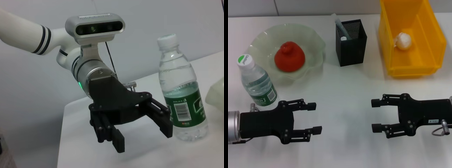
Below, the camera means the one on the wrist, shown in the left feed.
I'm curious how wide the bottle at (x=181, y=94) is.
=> 5.8 cm.
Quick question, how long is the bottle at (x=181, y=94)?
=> 17.9 cm.
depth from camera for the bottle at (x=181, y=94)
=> 42.0 cm.
